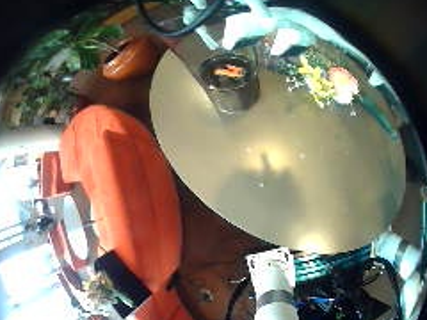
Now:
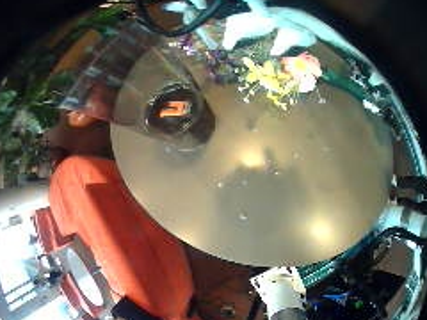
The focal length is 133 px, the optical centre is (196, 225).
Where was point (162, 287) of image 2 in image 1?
[152, 250]
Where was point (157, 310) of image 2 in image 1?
[141, 271]
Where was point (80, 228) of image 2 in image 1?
[85, 176]
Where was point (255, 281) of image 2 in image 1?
[250, 260]
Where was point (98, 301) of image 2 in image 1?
[83, 254]
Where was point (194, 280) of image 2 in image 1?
[183, 255]
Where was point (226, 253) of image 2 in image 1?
[234, 218]
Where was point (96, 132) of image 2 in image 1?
[126, 90]
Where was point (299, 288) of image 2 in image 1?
[291, 278]
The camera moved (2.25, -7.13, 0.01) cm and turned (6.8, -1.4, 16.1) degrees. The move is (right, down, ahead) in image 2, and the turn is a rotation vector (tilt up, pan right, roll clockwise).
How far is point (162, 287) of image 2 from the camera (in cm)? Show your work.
Same point in image 1: (152, 250)
Lens distortion: small
With the camera's turn undone = (152, 250) rotated by (-6.8, 1.4, -16.1) degrees = (165, 278)
Disparity in y = 278 − 287 = -9 px, too small to triangulate
Depth ≈ 78.5 cm
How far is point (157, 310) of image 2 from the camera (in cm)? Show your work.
Same point in image 1: (141, 271)
Lens distortion: too large to triangulate
Depth ≈ 67.7 cm
